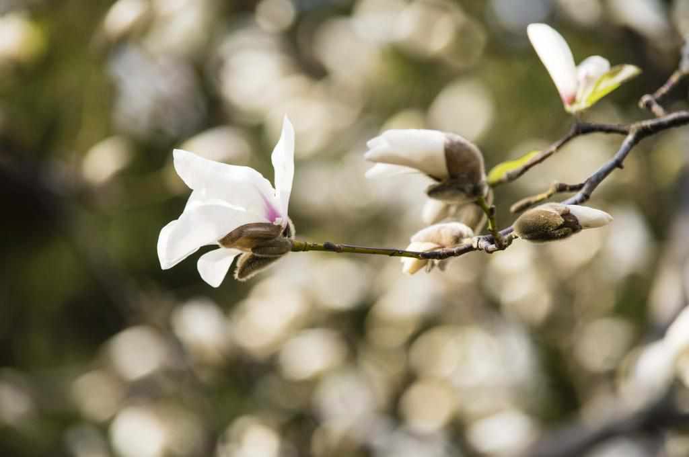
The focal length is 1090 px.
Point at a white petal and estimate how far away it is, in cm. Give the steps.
Position in the image: (225, 182)
Opposite edges: (174, 162), (278, 204)
Apparent span = √((278 − 174)² + (204 − 162)²) = 112 px
Actual span ≈ 4.2 cm
Distance from the camera = focal length × actual span ÷ apparent span = 1090 × 4.2 ÷ 112 = 40.9 cm
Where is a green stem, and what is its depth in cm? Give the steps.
Position in the image: (354, 249)
Opposite edges: (292, 244), (426, 255)
Apparent span = √((426 − 292)² + (255 − 244)²) = 134 px
Actual span ≈ 5.0 cm
Distance from the camera = focal length × actual span ÷ apparent span = 1090 × 5.0 ÷ 134 = 40.7 cm
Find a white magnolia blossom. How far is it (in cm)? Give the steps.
Position in the image: (229, 212)
Opposite edges: (163, 268), (293, 154)
Apparent span = √((293 − 163)² + (268 − 154)²) = 173 px
Actual span ≈ 6.5 cm
Distance from the camera = focal length × actual span ÷ apparent span = 1090 × 6.5 ÷ 173 = 41.0 cm
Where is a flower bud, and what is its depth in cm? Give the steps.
Position in the image: (432, 162)
Opposite edges: (369, 141), (484, 178)
Apparent span = √((484 − 369)² + (178 − 141)²) = 121 px
Actual span ≈ 4.4 cm
Distance from the camera = focal length × actual span ÷ apparent span = 1090 × 4.4 ÷ 121 = 39.6 cm
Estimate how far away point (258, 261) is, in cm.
42.1
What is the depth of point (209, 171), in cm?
40.9
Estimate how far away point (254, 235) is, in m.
0.411
